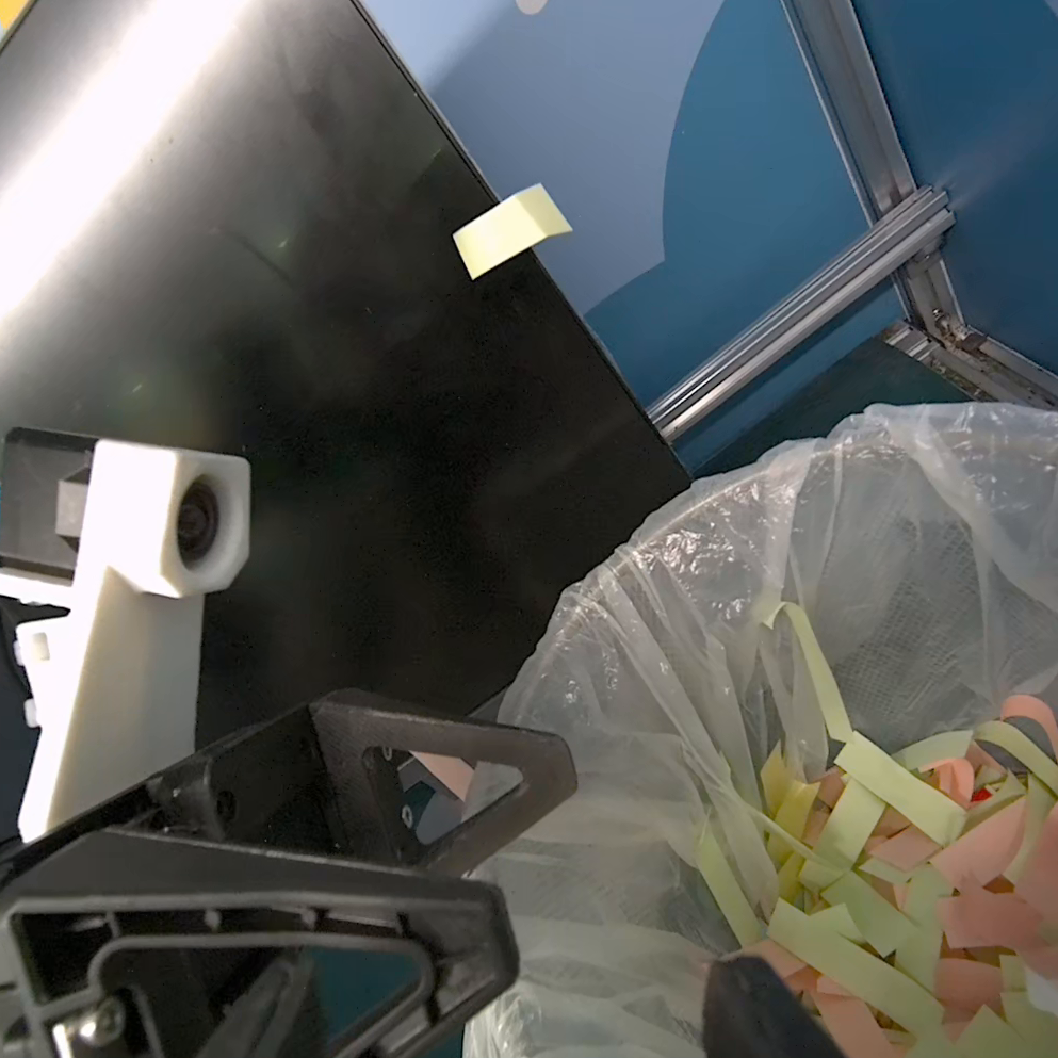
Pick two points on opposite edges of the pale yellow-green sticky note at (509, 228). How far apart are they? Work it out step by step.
Actual size ≈ 4.3 cm
Edge pixels: (459, 254), (555, 206)
Size in the image = √((555 − 459)² + (254 − 206)²) = 107 px
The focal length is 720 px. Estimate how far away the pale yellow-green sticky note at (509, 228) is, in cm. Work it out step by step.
Depth = focal length × actual size / size in the image = 720 × 4.3 / 107 = 28.9 cm
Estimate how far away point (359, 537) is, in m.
0.371
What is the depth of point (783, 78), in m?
0.567
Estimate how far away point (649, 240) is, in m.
0.633
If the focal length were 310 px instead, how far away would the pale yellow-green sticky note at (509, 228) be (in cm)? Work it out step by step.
Depth = focal length × actual size / size in the image = 310 × 4.3 / 107 = 12.5 cm
